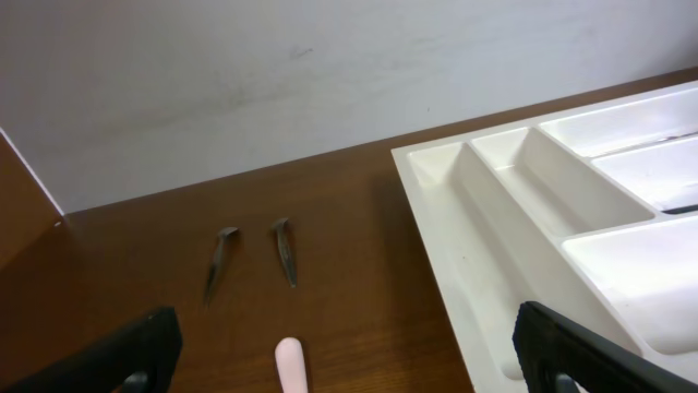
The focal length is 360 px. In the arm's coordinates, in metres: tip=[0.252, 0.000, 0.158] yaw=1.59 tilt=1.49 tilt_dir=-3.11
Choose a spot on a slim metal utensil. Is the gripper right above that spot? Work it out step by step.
Slim metal utensil: at (279, 225)
Going straight down, the gripper lands: below the image
Offset right in the image ≈ -0.126 m
Offset up in the image ≈ 0.303 m
Image right, in the arm's axes = (cos(yaw), sin(yaw)) = (cos(1.59), sin(1.59)) = (-0.019, 1.000)
Image up, in the arm's axes = (-sin(yaw), cos(yaw)) = (-1.000, -0.019)
Move = offset right × image right + offset up × image up = -0.126 × (-0.019, 1.000) + 0.303 × (-1.000, -0.019) = (-0.301, -0.132) m
Goal = tip + move = (0.252, 0.000) + (-0.301, -0.132) = (-0.049, -0.132) m
Distance to move = √((-0.301)² + (-0.132)²) = 0.329 m
Lined up (within 0.02 m)? 0.329 ≥ 0.02, so no
